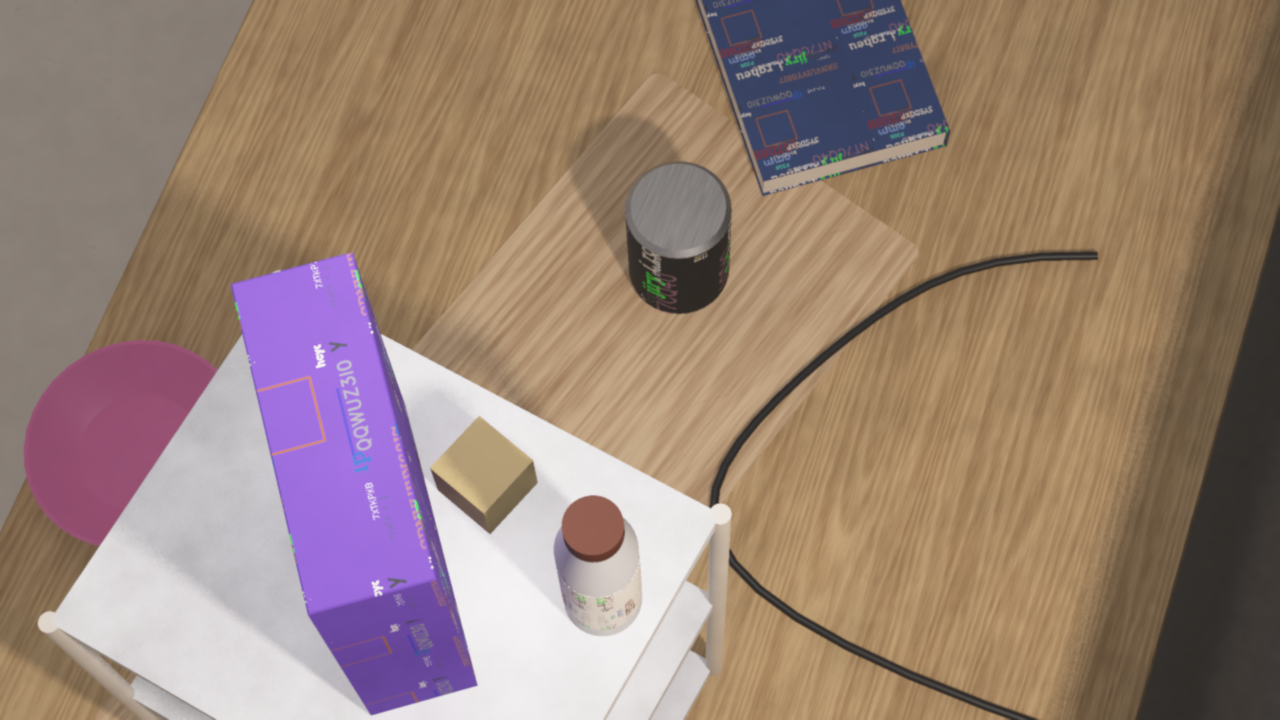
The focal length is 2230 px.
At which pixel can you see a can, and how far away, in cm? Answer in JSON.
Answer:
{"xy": [678, 237], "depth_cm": 153.7}

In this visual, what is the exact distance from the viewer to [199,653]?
1.184 meters

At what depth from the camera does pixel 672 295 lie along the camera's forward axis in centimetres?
159.8

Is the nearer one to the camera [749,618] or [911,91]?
[749,618]

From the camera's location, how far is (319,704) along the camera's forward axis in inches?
46.18

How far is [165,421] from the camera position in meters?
1.610

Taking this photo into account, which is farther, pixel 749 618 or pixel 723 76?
pixel 723 76

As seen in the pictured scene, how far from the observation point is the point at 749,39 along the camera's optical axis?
1.687m

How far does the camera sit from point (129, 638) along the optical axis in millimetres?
1188

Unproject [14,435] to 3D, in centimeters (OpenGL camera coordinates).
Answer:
(-69.0, -8.3, -246.2)

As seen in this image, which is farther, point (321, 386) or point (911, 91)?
point (911, 91)

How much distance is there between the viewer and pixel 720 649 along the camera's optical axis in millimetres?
1471

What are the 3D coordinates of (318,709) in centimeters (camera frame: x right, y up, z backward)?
(-16.9, -18.3, -117.2)

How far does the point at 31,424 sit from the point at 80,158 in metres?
1.053

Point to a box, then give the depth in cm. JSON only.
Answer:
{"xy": [352, 485], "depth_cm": 99.7}

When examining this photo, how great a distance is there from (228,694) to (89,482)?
18.21 inches

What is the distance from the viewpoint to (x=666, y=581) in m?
1.193

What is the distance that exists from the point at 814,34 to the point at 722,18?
0.071 metres

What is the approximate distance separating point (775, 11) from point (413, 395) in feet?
1.926
